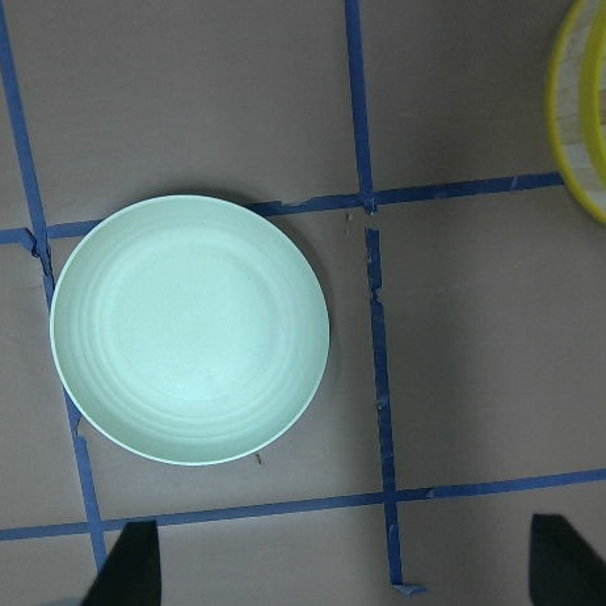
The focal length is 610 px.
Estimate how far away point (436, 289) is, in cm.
45.9
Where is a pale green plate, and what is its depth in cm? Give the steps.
Location: (192, 329)
Edge pixels: (50, 330), (329, 330)
Span in the image = 329 - 50 = 279 px
Physical span: about 19.9 cm
Depth = focal length * physical span / span in the image = 610 * 19.9 / 279 = 43.5 cm
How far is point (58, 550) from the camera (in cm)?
50.0
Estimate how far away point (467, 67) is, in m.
0.425
